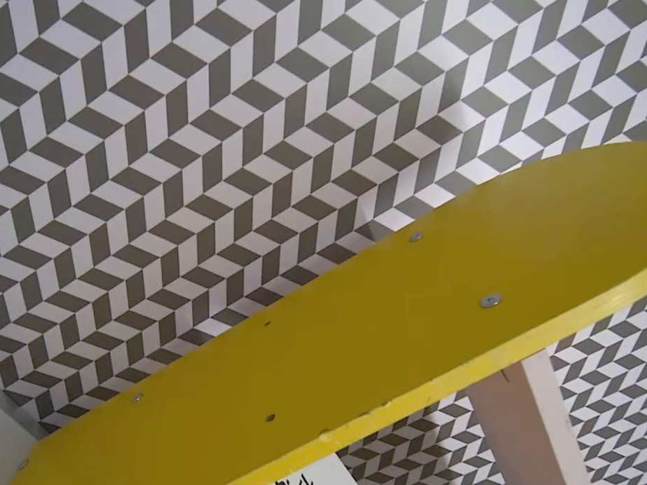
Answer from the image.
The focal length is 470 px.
(1) Nearer to camera: the spot at column 359, row 378, or the spot at column 266, row 71?
Solution: Looks like the spot at column 359, row 378.
(2) i need the depth for the spot at column 398, row 38
Measure in cm.
Solution: It's 40.5 centimeters away.
(3) Tell me the distance from the camera to the spot at column 481, row 74. Measure in cm.
Solution: Around 43.4 centimeters.
